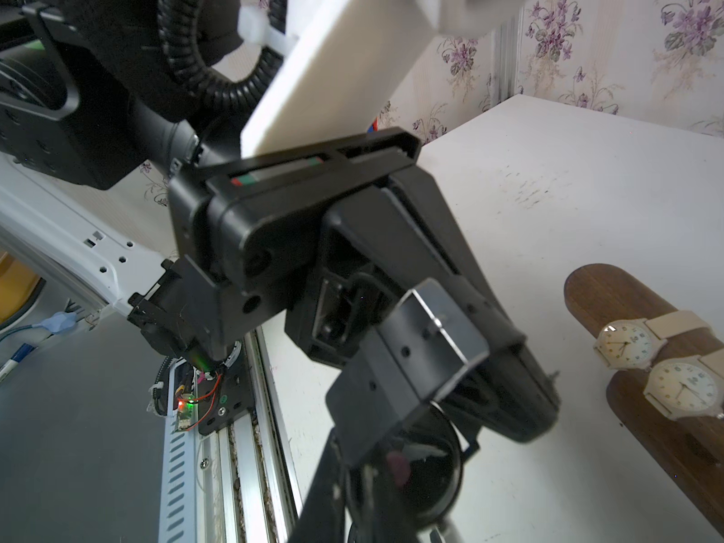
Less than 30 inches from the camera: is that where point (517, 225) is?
Yes.

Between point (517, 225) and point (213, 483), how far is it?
Approximately 19.3 inches.

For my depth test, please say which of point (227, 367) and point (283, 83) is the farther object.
Point (227, 367).

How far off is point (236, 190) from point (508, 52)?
Approximately 32.9 inches.

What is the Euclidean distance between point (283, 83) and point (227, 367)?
Approximately 15.7 inches.

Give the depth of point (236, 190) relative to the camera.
Approximately 3.2 inches.

